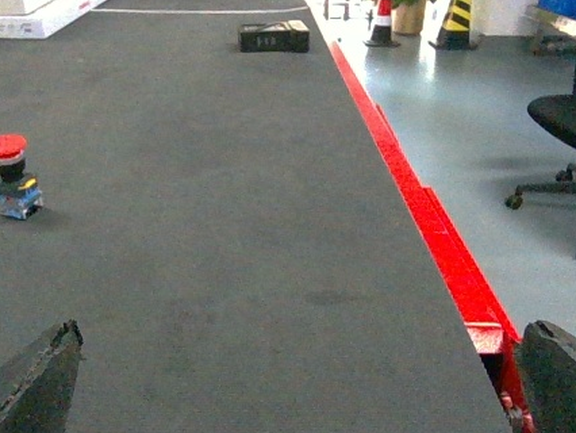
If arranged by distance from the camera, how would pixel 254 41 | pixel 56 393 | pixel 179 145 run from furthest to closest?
pixel 254 41 → pixel 179 145 → pixel 56 393

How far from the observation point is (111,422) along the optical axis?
0.334 meters

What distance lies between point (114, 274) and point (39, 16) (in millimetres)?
924

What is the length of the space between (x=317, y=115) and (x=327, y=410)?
53.8 centimetres

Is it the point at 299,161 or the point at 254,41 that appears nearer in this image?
the point at 299,161

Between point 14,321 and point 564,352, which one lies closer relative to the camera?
point 564,352

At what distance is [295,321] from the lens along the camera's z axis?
16.69 inches

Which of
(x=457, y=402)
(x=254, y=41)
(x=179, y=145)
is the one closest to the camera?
(x=457, y=402)

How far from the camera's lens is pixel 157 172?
632 mm

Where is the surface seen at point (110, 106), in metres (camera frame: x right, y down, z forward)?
(-0.274, -0.170, 0.818)

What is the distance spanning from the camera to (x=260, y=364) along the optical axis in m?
0.384

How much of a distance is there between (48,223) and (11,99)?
41.9cm

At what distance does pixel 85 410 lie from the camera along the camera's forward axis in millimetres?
341

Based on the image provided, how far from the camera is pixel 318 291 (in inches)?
18.04

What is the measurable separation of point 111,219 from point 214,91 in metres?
0.416

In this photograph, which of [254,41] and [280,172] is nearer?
[280,172]

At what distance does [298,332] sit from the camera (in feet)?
1.357

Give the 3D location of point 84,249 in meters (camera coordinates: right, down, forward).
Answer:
(-0.188, 0.031, 0.488)

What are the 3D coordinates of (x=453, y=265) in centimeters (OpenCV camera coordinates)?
(14.9, 4.5, 50.6)

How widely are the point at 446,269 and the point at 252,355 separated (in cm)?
20.7

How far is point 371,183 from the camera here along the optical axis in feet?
2.098

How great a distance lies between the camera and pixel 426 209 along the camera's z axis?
597 millimetres

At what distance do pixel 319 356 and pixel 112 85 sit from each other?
68.0 centimetres
